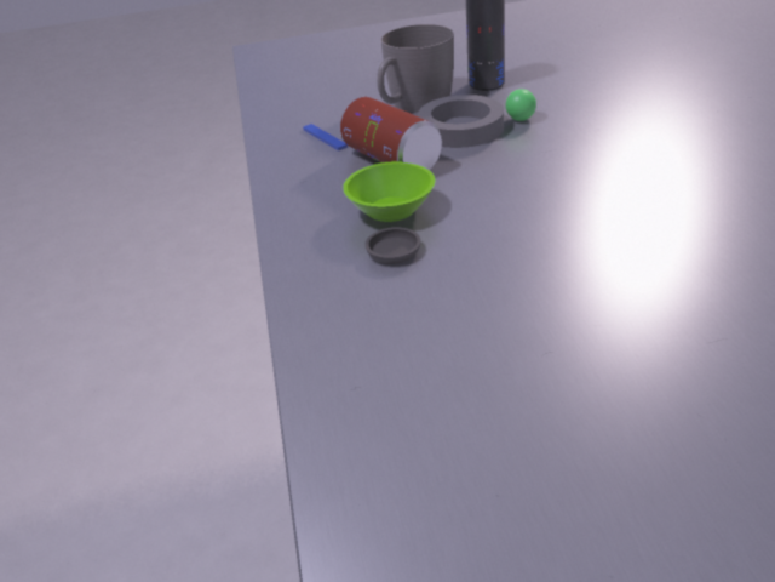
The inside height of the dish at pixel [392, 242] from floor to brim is 8 mm.
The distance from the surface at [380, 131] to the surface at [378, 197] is 83 mm.
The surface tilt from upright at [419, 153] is 0 degrees.
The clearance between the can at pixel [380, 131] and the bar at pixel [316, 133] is 12 mm.
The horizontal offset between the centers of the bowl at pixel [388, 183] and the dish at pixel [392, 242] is 85 mm.
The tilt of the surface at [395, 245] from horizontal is 0 degrees.
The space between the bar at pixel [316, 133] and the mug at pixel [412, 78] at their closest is 85 mm.
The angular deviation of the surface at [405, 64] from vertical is 2 degrees.
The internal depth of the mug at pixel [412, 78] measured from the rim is 88 mm.
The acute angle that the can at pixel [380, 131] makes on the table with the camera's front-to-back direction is 35 degrees.
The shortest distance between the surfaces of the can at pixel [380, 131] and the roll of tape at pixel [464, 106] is 30 mm.
